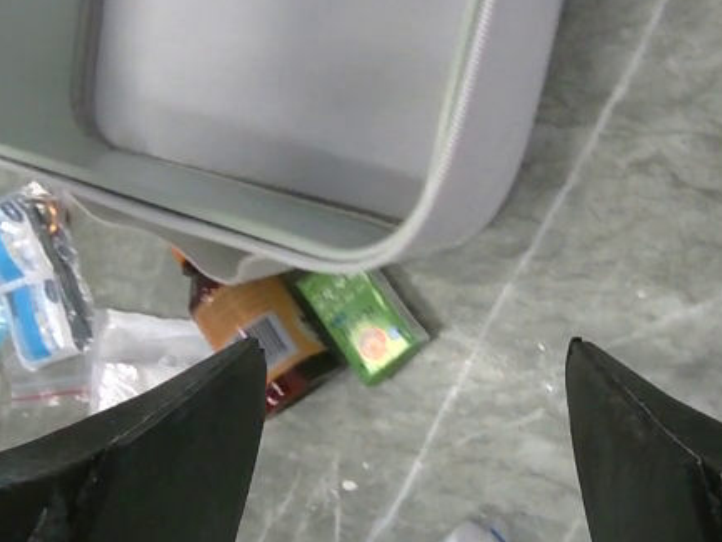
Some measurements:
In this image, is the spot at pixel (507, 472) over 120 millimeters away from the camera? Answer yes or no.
yes
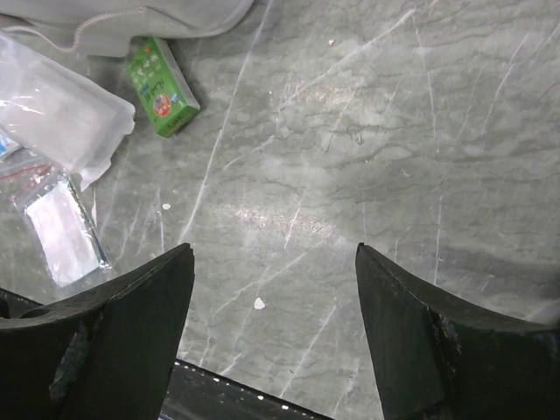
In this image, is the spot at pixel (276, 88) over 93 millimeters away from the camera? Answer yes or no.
yes
